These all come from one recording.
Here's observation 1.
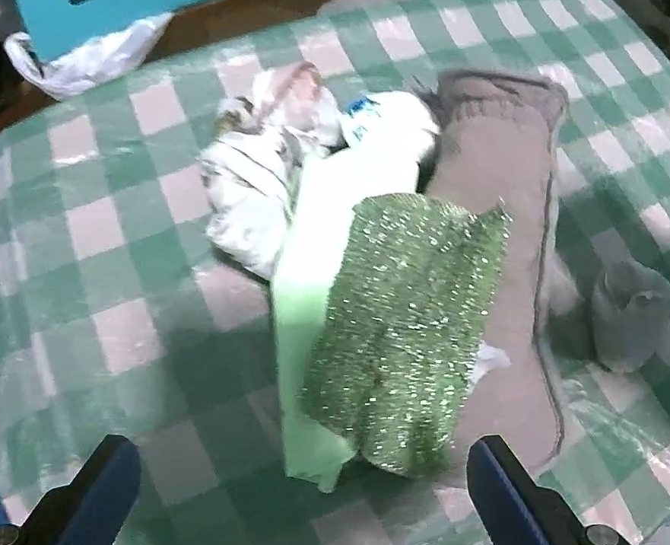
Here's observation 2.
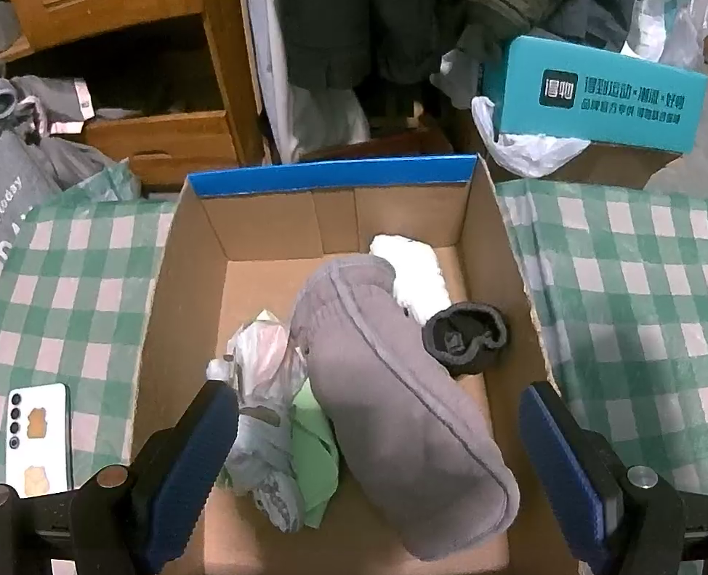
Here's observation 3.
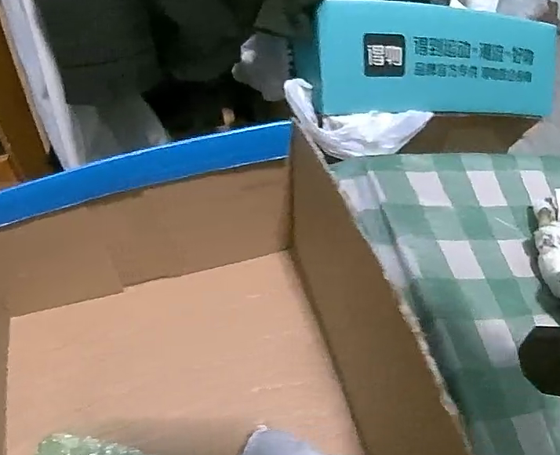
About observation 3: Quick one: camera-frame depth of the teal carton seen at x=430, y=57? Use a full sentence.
The range from the camera to the teal carton seen at x=430, y=57 is 53.0 centimetres.
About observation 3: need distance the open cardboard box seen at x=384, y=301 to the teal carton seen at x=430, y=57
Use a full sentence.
The distance of the open cardboard box seen at x=384, y=301 from the teal carton seen at x=430, y=57 is about 43.1 centimetres.
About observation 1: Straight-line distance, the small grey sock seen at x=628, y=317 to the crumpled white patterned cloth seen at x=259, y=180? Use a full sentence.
The distance from the small grey sock seen at x=628, y=317 to the crumpled white patterned cloth seen at x=259, y=180 is 20.8 centimetres.
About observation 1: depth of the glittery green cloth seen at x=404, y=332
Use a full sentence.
The glittery green cloth seen at x=404, y=332 lies at roughly 16.2 centimetres from the camera.
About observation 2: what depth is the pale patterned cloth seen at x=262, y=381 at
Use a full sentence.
Along the camera's viewing axis, the pale patterned cloth seen at x=262, y=381 is 27.6 centimetres out.
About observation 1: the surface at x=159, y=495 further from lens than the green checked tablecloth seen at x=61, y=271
no
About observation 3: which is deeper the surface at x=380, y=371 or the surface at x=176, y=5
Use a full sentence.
Between the surface at x=380, y=371 and the surface at x=176, y=5, the one lying at greater depth is the surface at x=176, y=5.
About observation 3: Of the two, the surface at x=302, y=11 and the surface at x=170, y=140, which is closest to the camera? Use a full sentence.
Of the two, the surface at x=302, y=11 and the surface at x=170, y=140, the one nearest the camera is the surface at x=302, y=11.
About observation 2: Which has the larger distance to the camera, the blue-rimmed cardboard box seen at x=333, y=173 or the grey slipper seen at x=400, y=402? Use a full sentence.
Between the grey slipper seen at x=400, y=402 and the blue-rimmed cardboard box seen at x=333, y=173, the one that lies farther from the camera is the blue-rimmed cardboard box.
